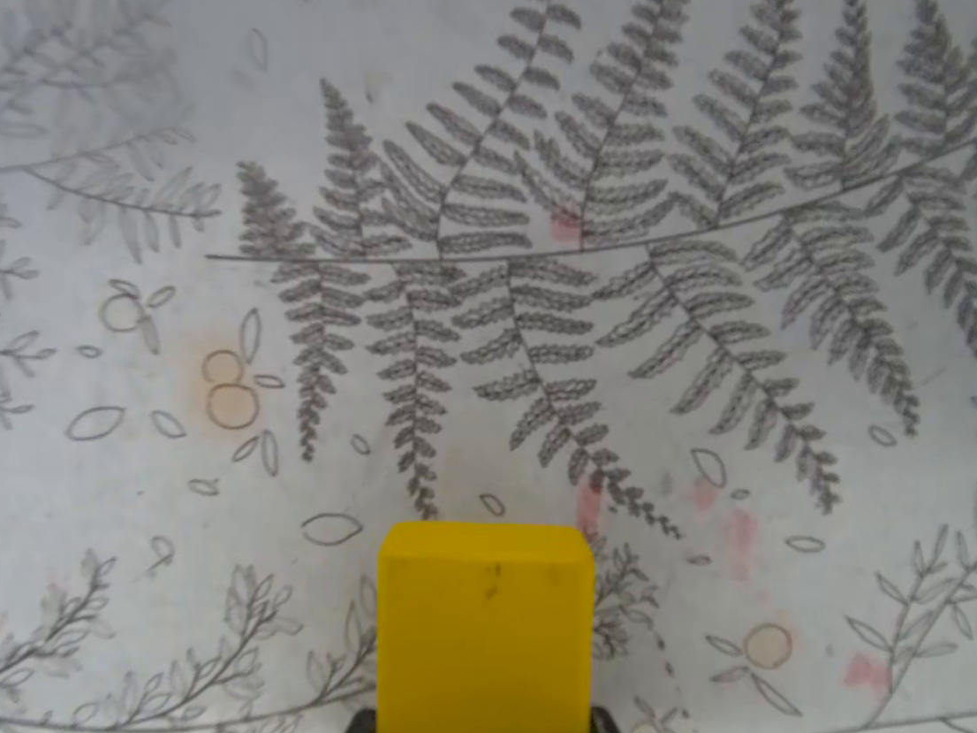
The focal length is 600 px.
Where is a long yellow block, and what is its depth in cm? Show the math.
Pixel: (485, 591)
Edge pixels: (376, 727), (587, 729)
Apparent size = sqrt((587 - 376)**2 + (729 - 727)**2) = 211 px
Real size ~ 2.9 cm
Distance = focal length * real size / apparent size = 600 * 2.9 / 211 = 8.2 cm
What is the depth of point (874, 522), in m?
0.109
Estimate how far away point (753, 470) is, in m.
0.108
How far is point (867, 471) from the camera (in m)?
0.108
